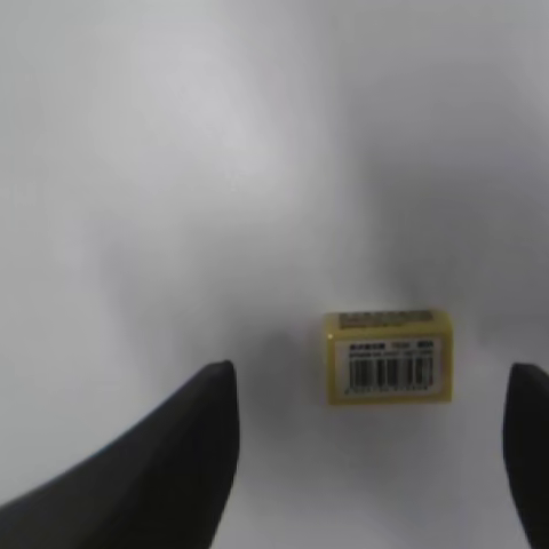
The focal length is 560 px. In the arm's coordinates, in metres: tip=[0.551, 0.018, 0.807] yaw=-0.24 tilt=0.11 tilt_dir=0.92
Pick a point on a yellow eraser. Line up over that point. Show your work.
Yellow eraser: at (387, 357)
Where the gripper would land: (366, 373)
Gap right in the picture ≈ 0.005 m
Gap up in the picture ≈ 0.003 m
Picture right, in the arm's axes = (cos(yaw), sin(yaw)) = (cos(-0.24), sin(-0.24)) = (0.971, -0.238)
Picture up, in the arm's axes = (-sin(yaw), cos(yaw)) = (0.238, 0.971)
Move = gap right · picture right + gap up · picture up = 0.005 · (0.971, -0.238) + 0.003 · (0.238, 0.971) = (0.006, 0.002) m
Target = tip + move = (0.551, 0.018) + (0.006, 0.002) = (0.557, 0.020) m
Distance to move = √(0.006² + 0.002²) = 0.006 m
Lined up before the move (within 0.02 m)? 0.006 < 0.02, so yes
